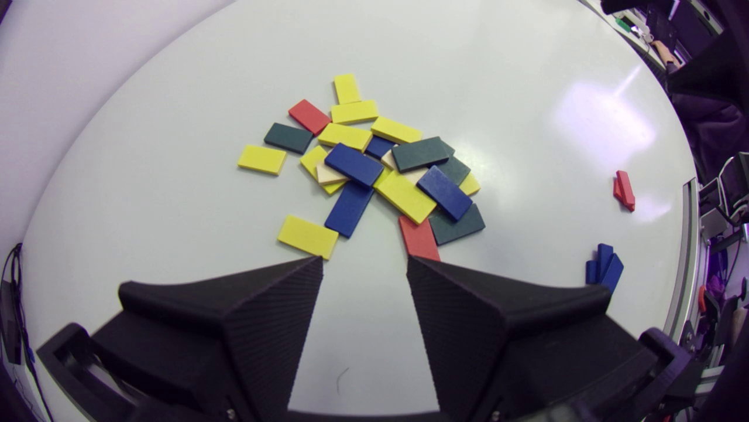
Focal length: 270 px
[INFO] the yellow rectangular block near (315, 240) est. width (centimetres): 2.1
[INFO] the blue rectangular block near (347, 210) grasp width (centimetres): 2.1
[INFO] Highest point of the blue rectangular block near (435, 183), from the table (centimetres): 1.6
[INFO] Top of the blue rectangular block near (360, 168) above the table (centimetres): 1.6
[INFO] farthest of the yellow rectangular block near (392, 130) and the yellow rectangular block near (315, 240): yellow rectangular block near (392, 130)
